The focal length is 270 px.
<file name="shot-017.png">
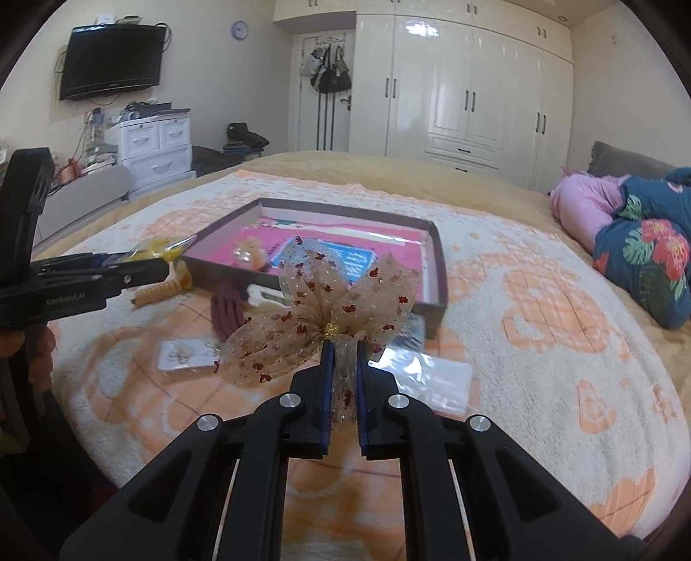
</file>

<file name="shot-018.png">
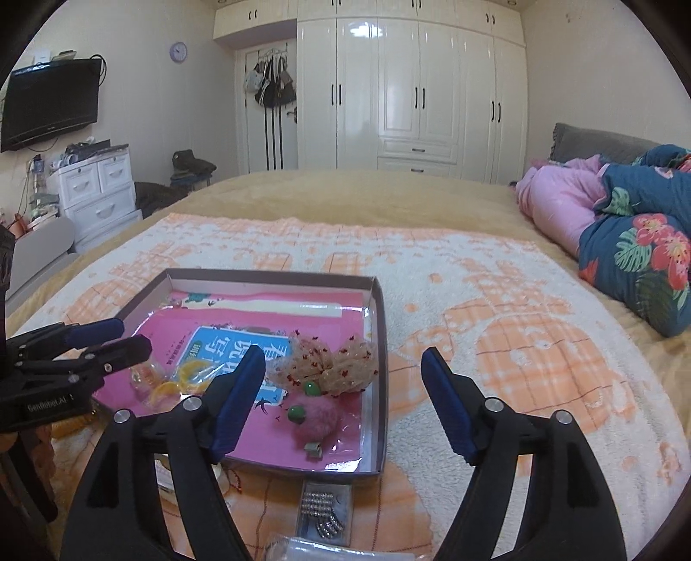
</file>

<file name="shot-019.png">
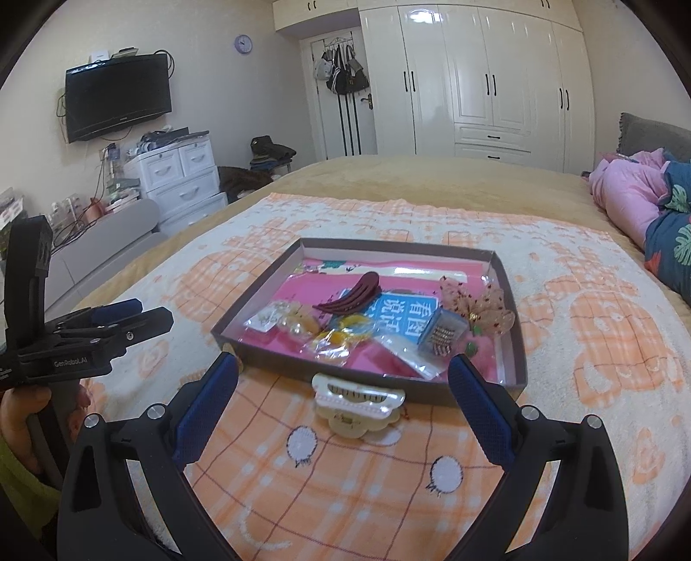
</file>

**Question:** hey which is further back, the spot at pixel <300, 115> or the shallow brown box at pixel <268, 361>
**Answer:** The spot at pixel <300, 115>.

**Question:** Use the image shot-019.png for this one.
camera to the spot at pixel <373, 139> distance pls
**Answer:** 282.1 cm.

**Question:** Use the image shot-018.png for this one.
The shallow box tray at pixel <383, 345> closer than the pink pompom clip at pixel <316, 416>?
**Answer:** No.

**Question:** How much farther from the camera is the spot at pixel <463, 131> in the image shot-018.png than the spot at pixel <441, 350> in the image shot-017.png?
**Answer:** 184.6 cm.

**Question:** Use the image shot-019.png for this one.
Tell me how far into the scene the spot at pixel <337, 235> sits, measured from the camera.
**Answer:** 50.1 cm.

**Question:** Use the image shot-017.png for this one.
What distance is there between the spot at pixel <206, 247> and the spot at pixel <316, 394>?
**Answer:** 31.1 cm.

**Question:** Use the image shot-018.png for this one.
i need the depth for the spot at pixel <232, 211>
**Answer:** 70.5 cm.

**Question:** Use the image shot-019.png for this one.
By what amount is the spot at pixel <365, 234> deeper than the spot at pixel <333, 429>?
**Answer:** 30.2 cm.

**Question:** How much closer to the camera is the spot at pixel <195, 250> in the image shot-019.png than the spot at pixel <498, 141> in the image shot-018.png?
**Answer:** 151.0 cm.

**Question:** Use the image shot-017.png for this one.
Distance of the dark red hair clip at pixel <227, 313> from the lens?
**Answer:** 21.4 cm.

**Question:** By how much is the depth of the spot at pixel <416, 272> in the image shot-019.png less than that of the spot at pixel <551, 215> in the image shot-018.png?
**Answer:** 18.2 cm.

